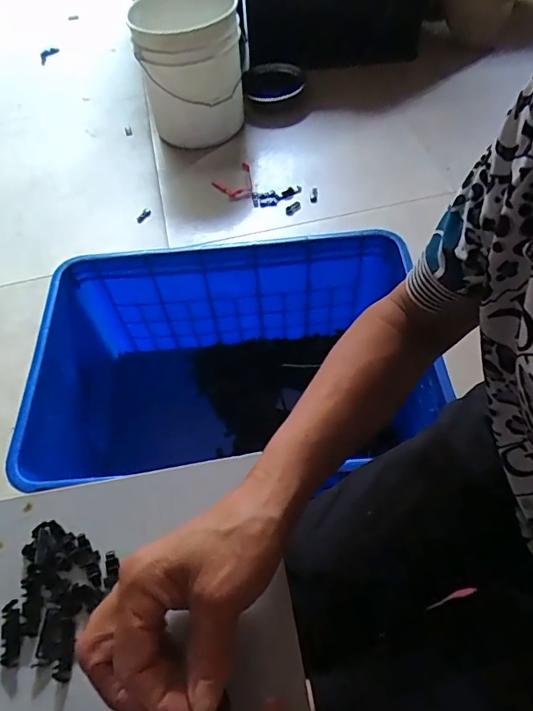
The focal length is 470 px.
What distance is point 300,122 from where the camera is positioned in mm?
1483

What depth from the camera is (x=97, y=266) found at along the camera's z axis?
82.6 cm

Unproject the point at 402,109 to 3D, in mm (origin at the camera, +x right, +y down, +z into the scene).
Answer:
(446, -811, 1533)

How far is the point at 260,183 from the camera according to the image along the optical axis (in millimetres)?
1356

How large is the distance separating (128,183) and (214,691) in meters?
1.326

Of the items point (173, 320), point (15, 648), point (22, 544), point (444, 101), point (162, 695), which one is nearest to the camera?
point (162, 695)

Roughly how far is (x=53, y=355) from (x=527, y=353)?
0.759 metres

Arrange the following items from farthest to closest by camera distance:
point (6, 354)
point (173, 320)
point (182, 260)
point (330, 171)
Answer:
point (330, 171), point (6, 354), point (173, 320), point (182, 260)

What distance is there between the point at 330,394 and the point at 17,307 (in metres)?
1.118

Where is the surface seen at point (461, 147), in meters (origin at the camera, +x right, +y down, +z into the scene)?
(0.573, -0.616, 1.385)

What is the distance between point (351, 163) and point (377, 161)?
0.076 metres

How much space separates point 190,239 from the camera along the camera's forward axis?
4.122 feet

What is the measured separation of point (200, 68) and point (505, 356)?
1.256 m

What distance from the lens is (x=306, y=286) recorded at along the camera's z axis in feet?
2.951

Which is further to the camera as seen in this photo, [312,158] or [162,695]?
[312,158]

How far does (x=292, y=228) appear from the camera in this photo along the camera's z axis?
4.223ft

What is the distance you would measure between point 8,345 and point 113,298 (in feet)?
1.426

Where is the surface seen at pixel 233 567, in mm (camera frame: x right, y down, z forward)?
(-16, 102, 232)

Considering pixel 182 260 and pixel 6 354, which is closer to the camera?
pixel 182 260

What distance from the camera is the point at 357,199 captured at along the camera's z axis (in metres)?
1.316

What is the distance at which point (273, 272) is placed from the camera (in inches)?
33.59

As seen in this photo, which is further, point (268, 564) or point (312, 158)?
point (312, 158)

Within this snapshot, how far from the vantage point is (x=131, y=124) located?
5.238 ft
